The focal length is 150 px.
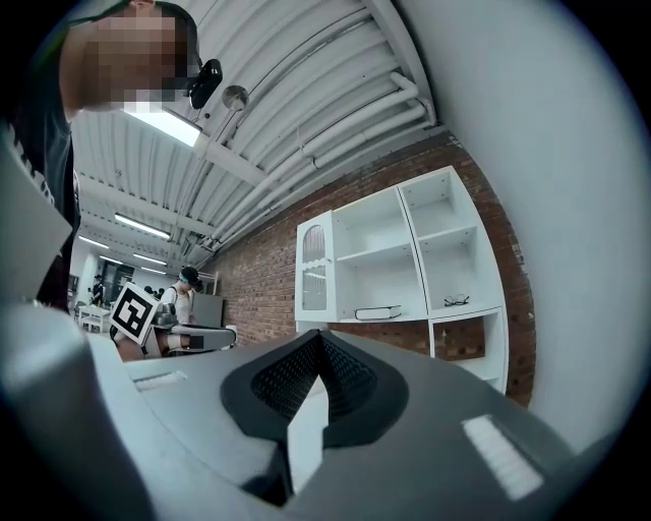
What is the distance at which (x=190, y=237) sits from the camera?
111.26 inches

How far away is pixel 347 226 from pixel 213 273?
3467 mm

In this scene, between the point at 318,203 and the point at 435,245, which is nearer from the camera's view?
the point at 435,245

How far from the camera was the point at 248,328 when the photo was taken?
1.699 m

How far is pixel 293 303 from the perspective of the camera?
1349 mm

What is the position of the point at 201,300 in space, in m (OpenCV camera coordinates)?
(-1.894, 0.658, 1.963)

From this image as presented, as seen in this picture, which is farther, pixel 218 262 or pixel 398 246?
pixel 218 262

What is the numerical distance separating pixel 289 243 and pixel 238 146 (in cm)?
121.4

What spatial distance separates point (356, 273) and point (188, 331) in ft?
3.017

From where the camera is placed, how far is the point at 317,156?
1.213 meters

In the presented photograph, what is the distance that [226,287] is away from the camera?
240.6cm

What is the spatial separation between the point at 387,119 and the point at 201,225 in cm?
336.7

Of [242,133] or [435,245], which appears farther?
[242,133]

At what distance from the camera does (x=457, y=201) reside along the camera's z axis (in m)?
0.592

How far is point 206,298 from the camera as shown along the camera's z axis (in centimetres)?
203.9

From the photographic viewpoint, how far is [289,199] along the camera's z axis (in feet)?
5.641

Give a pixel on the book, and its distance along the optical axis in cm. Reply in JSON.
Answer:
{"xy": [378, 312], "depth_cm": 59.4}

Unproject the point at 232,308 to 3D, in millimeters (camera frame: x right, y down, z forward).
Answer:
(-1402, 772, 2076)
